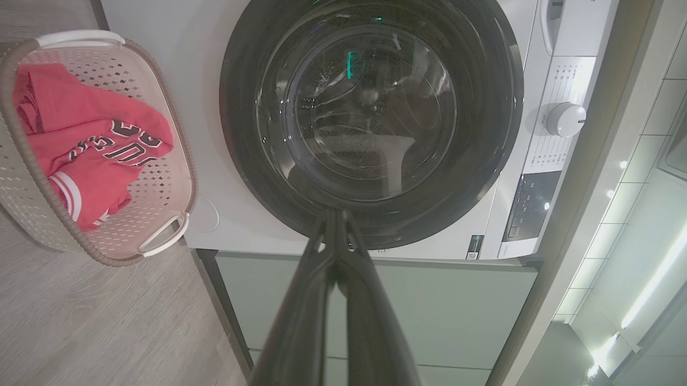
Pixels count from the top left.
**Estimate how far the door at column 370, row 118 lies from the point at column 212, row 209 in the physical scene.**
around 40.7 centimetres

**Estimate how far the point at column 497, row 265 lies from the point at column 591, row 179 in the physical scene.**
around 25.5 centimetres

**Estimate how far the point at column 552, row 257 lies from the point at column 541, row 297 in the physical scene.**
around 10.8 centimetres

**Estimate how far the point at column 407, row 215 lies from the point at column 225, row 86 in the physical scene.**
around 39.9 centimetres

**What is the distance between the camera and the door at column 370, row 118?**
around 49.1 centimetres

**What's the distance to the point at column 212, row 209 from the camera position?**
around 60.1 centimetres

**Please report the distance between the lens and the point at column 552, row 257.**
around 58.5 centimetres

